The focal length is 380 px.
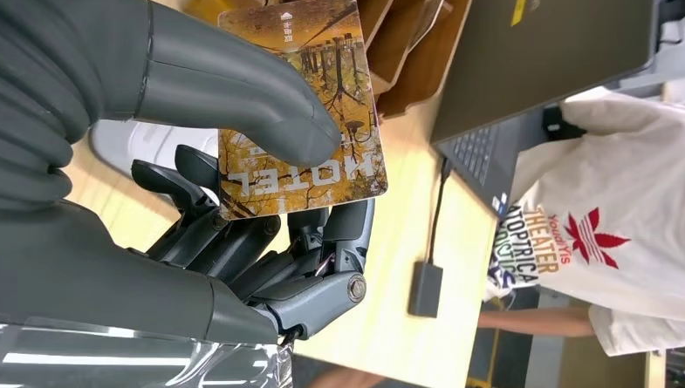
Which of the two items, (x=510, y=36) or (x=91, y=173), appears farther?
(x=510, y=36)

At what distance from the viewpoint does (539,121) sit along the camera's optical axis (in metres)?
2.889

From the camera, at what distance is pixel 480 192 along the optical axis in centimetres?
59.0

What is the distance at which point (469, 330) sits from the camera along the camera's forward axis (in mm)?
583

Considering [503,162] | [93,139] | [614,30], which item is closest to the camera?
[93,139]

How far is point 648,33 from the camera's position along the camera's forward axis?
1.011 ft

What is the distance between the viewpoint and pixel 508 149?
645mm

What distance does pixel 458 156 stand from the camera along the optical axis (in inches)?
21.17

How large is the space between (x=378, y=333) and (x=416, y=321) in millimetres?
77

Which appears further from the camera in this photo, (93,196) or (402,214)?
(402,214)

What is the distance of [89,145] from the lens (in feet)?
0.824

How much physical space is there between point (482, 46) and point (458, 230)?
0.259 metres

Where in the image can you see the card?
(345, 86)

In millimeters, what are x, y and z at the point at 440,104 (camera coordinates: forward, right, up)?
(531, 136, 125)

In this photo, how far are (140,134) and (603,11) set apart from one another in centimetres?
41.6

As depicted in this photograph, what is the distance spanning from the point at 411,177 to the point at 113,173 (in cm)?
34.6

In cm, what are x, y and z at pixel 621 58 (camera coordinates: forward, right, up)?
(31.9, 23.1, 11.2)

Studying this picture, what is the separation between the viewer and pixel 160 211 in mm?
283
